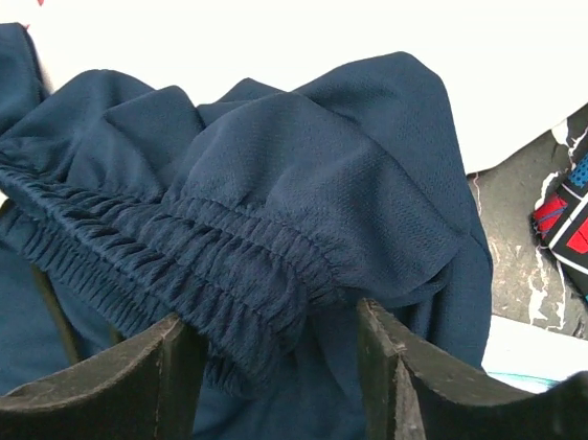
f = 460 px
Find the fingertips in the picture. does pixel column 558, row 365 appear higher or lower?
Lower.
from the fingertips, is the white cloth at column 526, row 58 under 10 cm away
No.
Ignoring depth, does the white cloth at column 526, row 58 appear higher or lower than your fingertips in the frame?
Higher.
